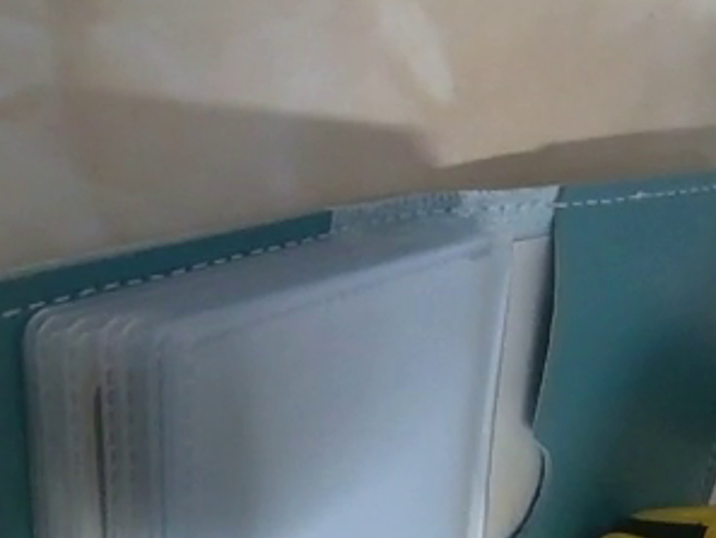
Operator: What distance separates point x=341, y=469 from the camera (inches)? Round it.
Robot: 4
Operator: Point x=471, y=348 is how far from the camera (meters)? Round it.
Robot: 0.12
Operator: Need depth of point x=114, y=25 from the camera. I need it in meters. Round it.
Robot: 0.10
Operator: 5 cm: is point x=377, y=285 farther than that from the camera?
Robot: Yes.
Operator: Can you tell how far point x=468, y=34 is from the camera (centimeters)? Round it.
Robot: 14
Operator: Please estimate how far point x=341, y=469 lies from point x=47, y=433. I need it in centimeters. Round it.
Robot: 3
